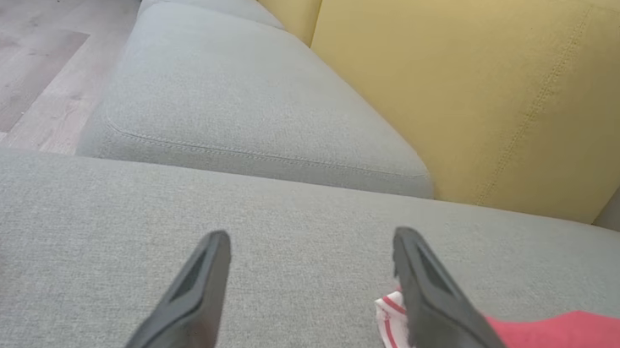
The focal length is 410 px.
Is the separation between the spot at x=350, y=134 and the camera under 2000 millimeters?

Yes.

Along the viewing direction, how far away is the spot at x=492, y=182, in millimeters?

686 millimeters.

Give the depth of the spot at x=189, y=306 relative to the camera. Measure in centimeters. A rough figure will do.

8 centimeters.

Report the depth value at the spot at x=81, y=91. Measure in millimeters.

1458 millimeters.

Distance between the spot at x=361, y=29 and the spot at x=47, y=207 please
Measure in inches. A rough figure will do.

41 inches.

